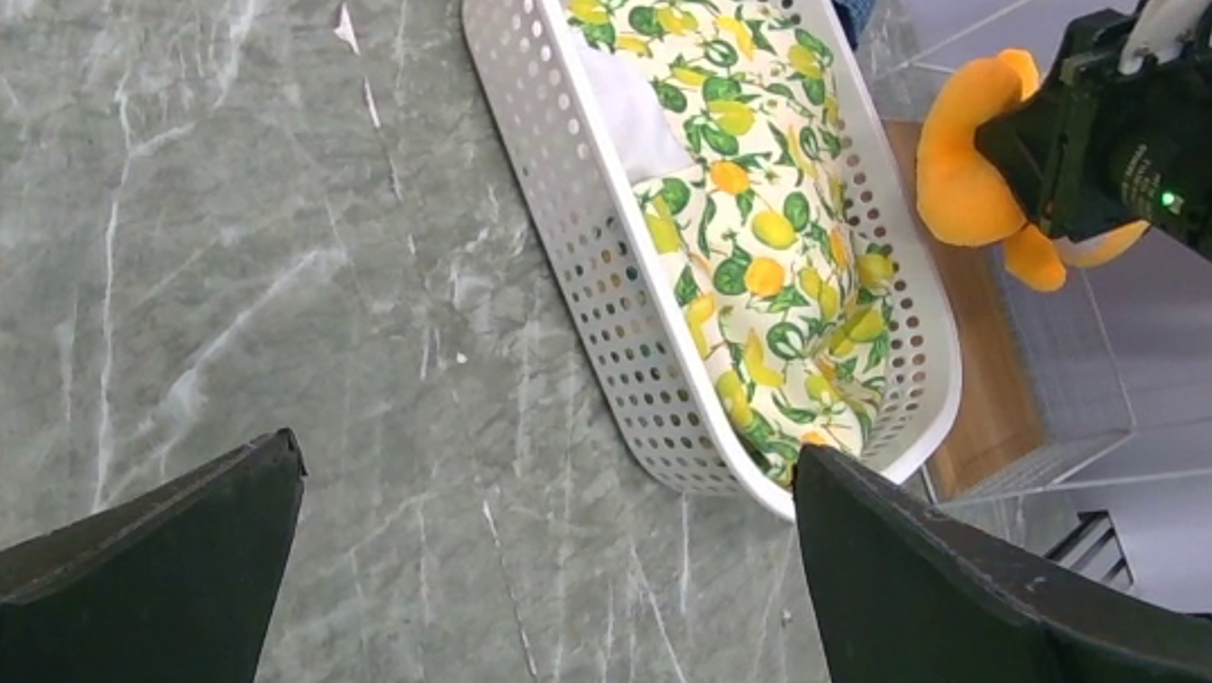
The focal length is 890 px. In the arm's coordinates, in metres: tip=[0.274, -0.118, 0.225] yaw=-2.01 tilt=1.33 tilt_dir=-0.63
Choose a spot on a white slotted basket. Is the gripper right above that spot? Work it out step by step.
White slotted basket: at (541, 59)
Spot straight below the gripper: (183, 581)
Offset right in the picture ≈ 0.091 m
Offset up in the picture ≈ 0.229 m
Picture right, in the arm's axes = (cos(yaw), sin(yaw)) = (cos(-2.01), sin(-2.01)) = (-0.425, -0.905)
Picture up, in the arm's axes = (-sin(yaw), cos(yaw)) = (0.905, -0.425)
Move = offset right * picture right + offset up * picture up = 0.091 * (-0.425, -0.905) + 0.229 * (0.905, -0.425) = (0.169, -0.180) m
New position = tip + move = (0.274, -0.118) + (0.169, -0.180) = (0.443, -0.298) m
Distance to move = sqrt(0.169^2 + (-0.180)^2) = 0.247 m
Lined up (within 0.02 m)? 0.247 >= 0.02, so no
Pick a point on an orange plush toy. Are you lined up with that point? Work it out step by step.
Orange plush toy: at (967, 156)
Spot straight below the gripper: (183, 581)
Offset right in the picture ≈ 0.316 m
Offset up in the picture ≈ 0.237 m
Picture right, in the arm's axes = (cos(yaw), sin(yaw)) = (cos(-2.01), sin(-2.01)) = (-0.425, -0.905)
Picture up, in the arm's axes = (-sin(yaw), cos(yaw)) = (0.905, -0.425)
Move = offset right * picture right + offset up * picture up = 0.316 * (-0.425, -0.905) + 0.237 * (0.905, -0.425) = (0.080, -0.387) m
New position = tip + move = (0.274, -0.118) + (0.080, -0.387) = (0.354, -0.505) m
Distance to move = sqrt(0.080^2 + (-0.387)^2) = 0.395 m
Lined up (within 0.02 m)? 0.395 >= 0.02, so no
